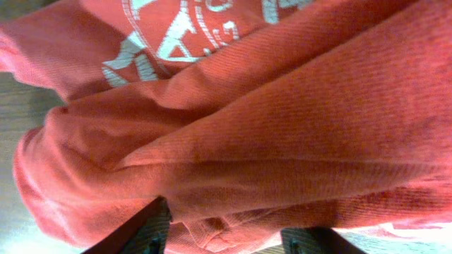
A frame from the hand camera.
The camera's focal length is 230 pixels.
The off-center distance of the cloth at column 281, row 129 from the gripper centerline is 16 millimeters to the right.
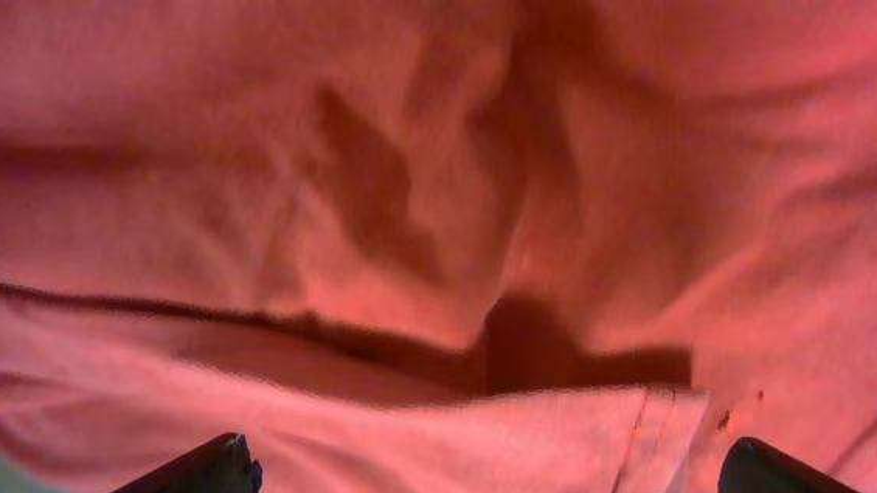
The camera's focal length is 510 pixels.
The off-center distance of the cloth at column 370, row 211 from the gripper centerline is 30 millimeters to the left.
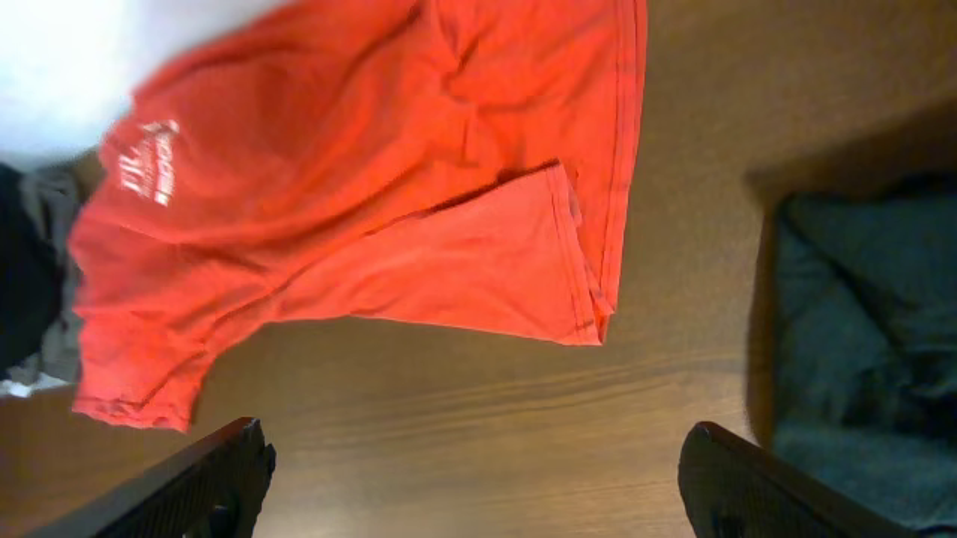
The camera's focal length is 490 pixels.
The off-center distance of the cloth at column 370, row 159 from the gripper centerline is 100 millimeters to the left.
